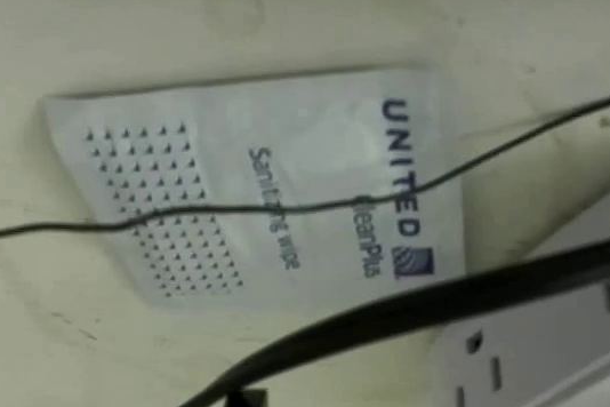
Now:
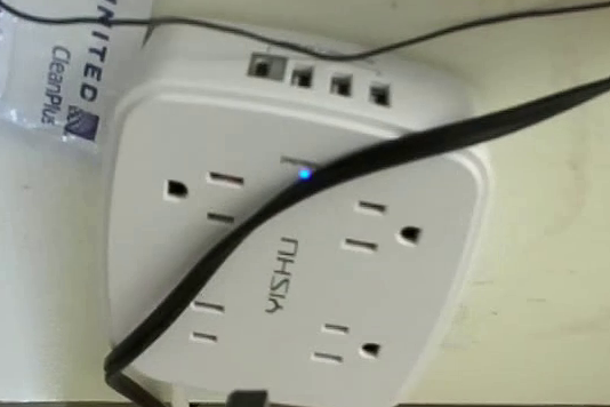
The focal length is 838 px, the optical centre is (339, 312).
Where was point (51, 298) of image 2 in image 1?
out of view
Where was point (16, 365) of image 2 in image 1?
out of view
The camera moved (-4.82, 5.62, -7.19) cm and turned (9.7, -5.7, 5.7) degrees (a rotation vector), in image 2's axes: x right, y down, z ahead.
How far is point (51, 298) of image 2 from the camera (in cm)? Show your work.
Match in image 1: out of view, so can't triangulate
Depth ≈ 30.1 cm
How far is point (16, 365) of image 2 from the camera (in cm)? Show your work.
Match in image 1: out of view, so can't triangulate
Depth ≈ 32.6 cm
